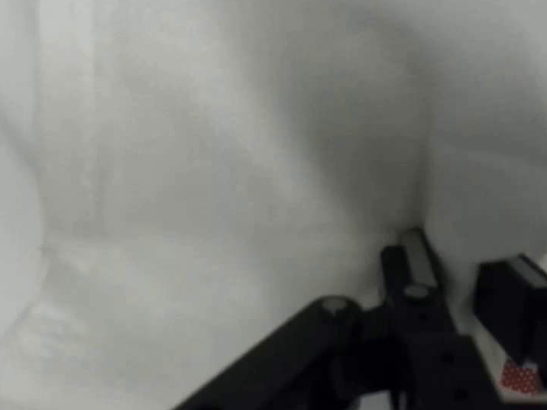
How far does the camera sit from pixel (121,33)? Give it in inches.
I'd estimate 6.4 in.
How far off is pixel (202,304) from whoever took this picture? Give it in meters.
0.192 m from the camera.
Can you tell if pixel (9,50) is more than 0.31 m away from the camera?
no
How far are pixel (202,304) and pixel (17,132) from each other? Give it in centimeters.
Around 7.9 cm, point to point.
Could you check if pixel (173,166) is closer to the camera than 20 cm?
yes
